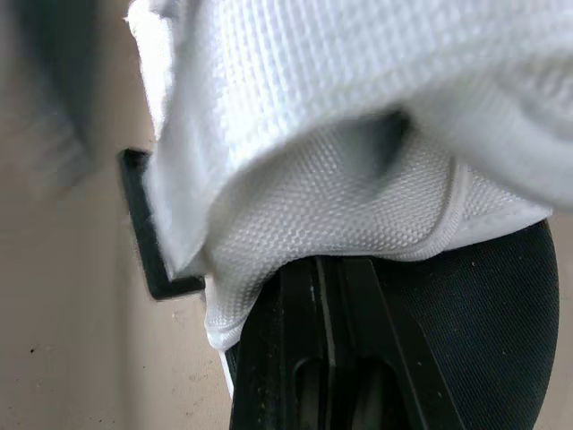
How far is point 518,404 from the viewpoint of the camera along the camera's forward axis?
0.292 ft

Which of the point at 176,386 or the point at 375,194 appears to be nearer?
the point at 375,194

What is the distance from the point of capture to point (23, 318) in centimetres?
10.9

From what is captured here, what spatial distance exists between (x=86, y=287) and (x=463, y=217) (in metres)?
0.112

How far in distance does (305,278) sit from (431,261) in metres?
0.047

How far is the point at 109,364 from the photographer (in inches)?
4.02

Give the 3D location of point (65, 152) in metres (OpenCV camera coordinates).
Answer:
(-0.084, -0.024, 0.131)

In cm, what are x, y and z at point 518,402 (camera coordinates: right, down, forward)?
(5.9, 4.7, 8.9)

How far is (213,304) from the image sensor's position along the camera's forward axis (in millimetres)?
75

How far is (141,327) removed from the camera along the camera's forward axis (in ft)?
0.345

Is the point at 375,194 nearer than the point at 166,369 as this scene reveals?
Yes

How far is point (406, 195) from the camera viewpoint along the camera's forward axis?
0.072 m

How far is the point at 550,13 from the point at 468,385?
0.268 feet

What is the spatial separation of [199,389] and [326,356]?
0.191 feet

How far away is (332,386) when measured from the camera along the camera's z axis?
0.057 metres

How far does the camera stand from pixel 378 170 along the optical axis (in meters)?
0.068

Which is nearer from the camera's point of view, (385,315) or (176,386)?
(385,315)
